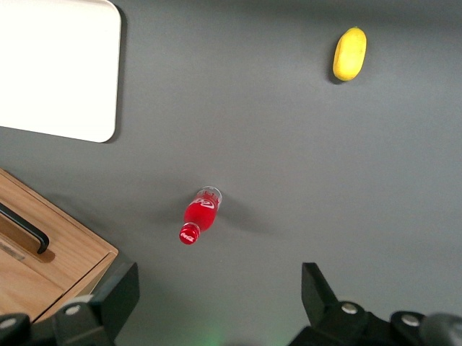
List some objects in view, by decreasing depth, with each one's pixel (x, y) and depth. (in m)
white rectangular tray: [59, 58], 0.547 m
wooden drawer box: [75, 259], 0.538 m
yellow mango: [350, 50], 0.470 m
red soda bottle: [200, 215], 0.462 m

